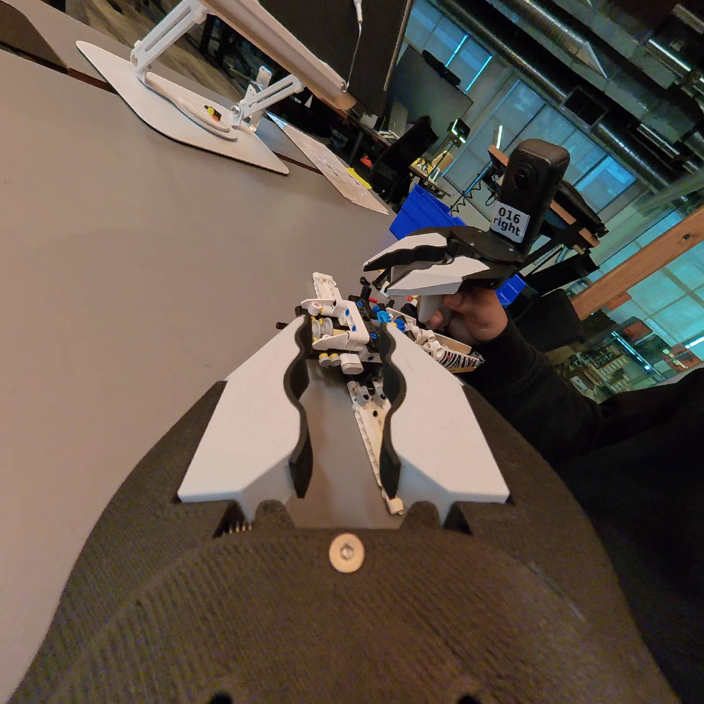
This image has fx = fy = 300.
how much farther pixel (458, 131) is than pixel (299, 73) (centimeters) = 311.3
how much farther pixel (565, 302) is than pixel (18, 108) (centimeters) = 216.9
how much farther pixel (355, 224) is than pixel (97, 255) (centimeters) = 36.6
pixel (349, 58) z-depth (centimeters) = 39.4
